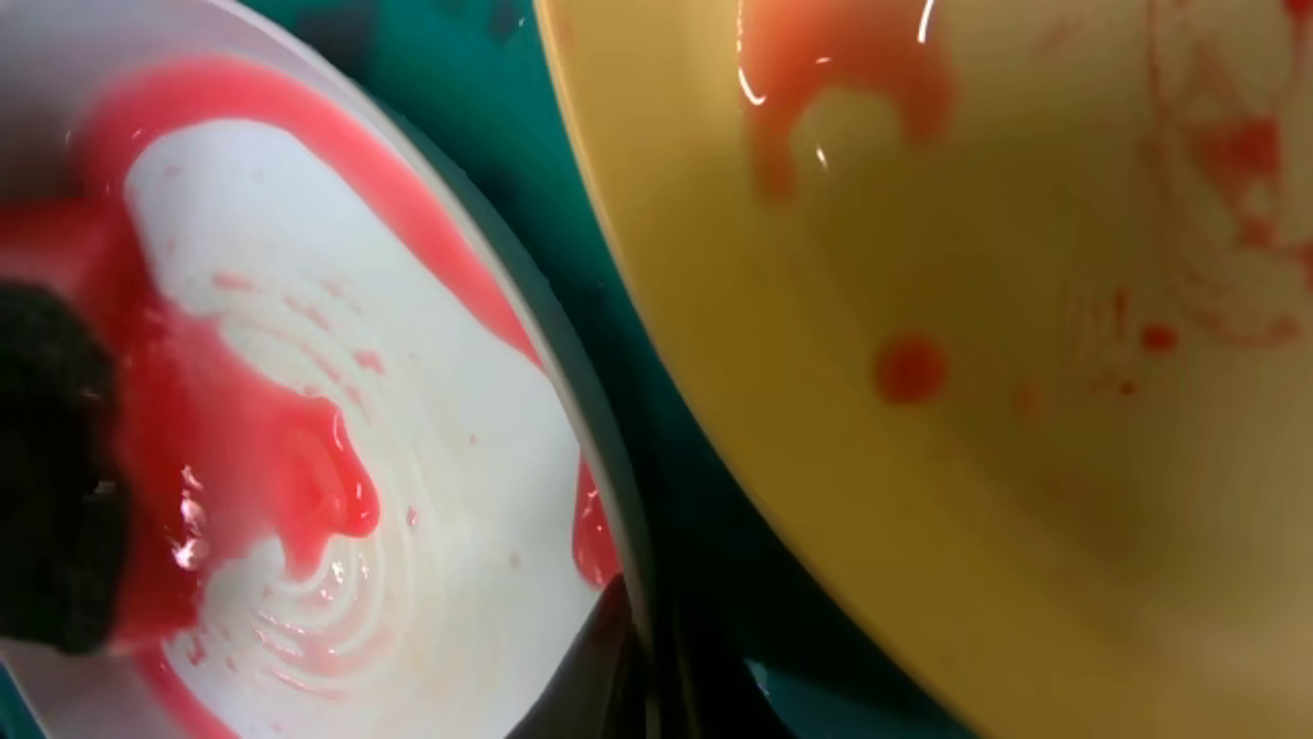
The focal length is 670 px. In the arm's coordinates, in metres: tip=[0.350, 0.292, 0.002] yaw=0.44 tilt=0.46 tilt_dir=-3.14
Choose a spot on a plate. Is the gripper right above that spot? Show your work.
Plate: pixel (955, 224)
Going straight down, the gripper lands at: (657, 600)
Offset right in the picture ~ 0.034 m
Offset up in the picture ~ 0.055 m
Picture right, in the arm's axes = (cos(yaw), sin(yaw)) = (cos(0.44), sin(0.44)) = (0.905, 0.426)
Picture up, in the arm's axes = (-sin(yaw), cos(yaw)) = (-0.426, 0.905)
Move = offset right * picture right + offset up * picture up = 0.034 * (0.905, 0.426) + 0.055 * (-0.426, 0.905) = (0.007, 0.064) m
Target = tip + move = (0.350, 0.292) + (0.007, 0.064) = (0.357, 0.356) m
Length of the move = sqrt(0.007**2 + 0.064**2) = 0.064 m
Lined up (within 0.02 m)? 0.064 >= 0.02, so no
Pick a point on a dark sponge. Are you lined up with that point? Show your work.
Dark sponge: pixel (62, 485)
Going straight down, the gripper lands at: (657, 600)
Offset right in the picture ~ -0.139 m
Offset up in the picture ~ -0.003 m
Picture right, in the arm's axes = (cos(yaw), sin(yaw)) = (cos(0.44), sin(0.44)) = (0.905, 0.426)
Picture up, in the arm's axes = (-sin(yaw), cos(yaw)) = (-0.426, 0.905)
Move = offset right * picture right + offset up * picture up = -0.139 * (0.905, 0.426) + (-0.003) * (-0.426, 0.905) = (-0.125, -0.062) m
Target = tip + move = (0.350, 0.292) + (-0.125, -0.062) = (0.225, 0.230) m
Length of the move = sqrt((-0.125)**2 + (-0.062)**2) = 0.140 m
Lined up (within 0.02 m)? 0.140 >= 0.02, so no
